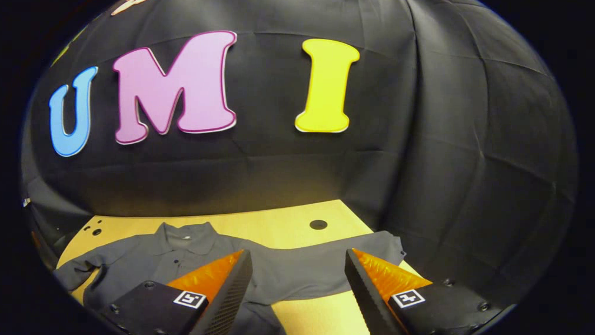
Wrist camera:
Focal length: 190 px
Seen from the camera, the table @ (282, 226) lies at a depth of 22.3 inches.
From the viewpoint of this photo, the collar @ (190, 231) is 19.0 inches away.
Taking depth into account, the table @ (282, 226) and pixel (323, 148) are 12.3 inches apart.
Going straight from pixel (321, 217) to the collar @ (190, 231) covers 17.1 inches.
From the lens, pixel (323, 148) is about 23.4 inches away.
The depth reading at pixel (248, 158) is 20.6 inches.
